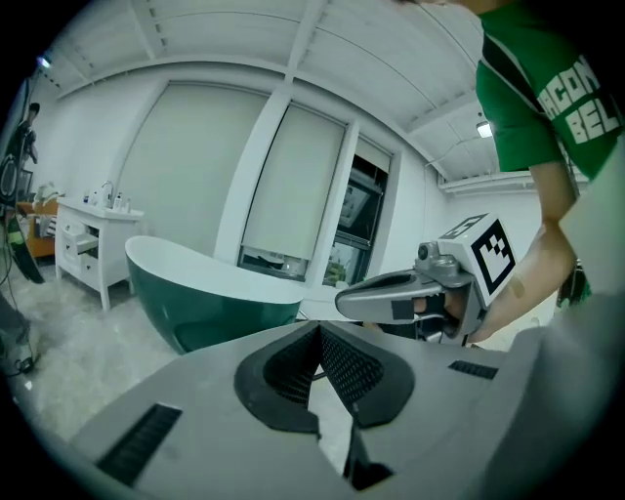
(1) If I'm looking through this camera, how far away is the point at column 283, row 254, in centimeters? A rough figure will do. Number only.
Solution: 159
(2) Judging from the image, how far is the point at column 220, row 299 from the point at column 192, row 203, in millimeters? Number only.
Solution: 1202
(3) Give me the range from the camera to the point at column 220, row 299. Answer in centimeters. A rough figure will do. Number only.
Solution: 65
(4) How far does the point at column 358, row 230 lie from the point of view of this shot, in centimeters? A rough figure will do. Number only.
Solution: 202
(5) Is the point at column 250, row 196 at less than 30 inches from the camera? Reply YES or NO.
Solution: NO
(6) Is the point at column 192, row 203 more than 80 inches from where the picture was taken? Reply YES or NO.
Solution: NO
